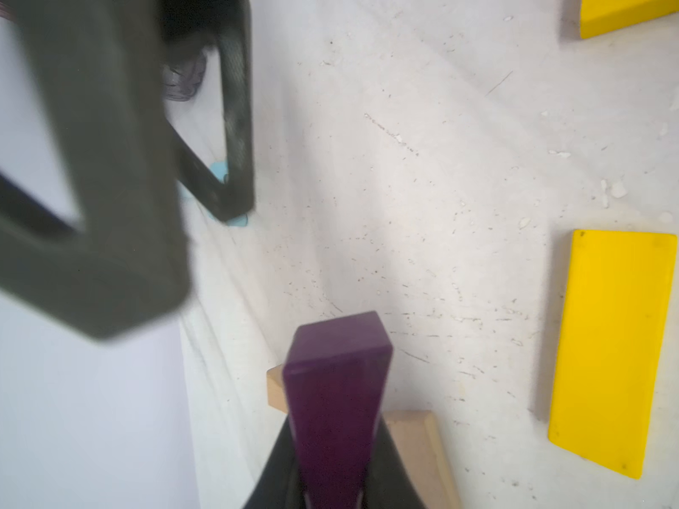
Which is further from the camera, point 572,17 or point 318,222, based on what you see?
point 318,222

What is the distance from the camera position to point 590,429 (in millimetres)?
122

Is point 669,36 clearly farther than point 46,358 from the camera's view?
No

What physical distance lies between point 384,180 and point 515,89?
0.276 ft

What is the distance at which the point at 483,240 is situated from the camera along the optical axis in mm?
158

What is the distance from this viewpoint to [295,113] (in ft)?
0.830

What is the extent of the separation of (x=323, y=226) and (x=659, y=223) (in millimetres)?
186

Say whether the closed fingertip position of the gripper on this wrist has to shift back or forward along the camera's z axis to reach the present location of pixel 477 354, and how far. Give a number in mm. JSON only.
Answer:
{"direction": "forward", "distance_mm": 67}

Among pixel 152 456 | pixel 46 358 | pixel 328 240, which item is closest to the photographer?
pixel 328 240

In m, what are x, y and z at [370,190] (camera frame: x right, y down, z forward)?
(0.022, -0.043, 0.205)

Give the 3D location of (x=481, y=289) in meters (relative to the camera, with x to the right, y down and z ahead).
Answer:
(0.079, 0.018, 0.161)

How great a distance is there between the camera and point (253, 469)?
31.7 cm

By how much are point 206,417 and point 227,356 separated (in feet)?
0.353

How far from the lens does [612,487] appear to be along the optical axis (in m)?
0.129

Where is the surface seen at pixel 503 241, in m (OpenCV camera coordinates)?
(0.087, -0.006, 0.152)

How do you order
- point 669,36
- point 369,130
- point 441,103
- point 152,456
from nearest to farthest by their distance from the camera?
1. point 669,36
2. point 441,103
3. point 369,130
4. point 152,456

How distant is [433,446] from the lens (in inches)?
6.57

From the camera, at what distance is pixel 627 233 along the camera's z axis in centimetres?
11.1

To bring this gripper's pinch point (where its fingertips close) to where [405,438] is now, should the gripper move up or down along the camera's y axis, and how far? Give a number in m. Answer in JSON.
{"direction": "down", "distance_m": 0.057}

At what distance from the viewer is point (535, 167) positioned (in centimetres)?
14.2

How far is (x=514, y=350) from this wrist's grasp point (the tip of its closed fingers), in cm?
10.7

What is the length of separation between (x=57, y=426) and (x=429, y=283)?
468mm

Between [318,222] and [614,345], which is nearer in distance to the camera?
[614,345]

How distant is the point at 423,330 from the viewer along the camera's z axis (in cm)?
18.3

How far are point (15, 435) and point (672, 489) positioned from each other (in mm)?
550

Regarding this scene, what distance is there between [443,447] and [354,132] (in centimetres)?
20.6

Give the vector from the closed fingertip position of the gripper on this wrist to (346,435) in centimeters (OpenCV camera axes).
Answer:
(0.3, -1.3, -3.5)
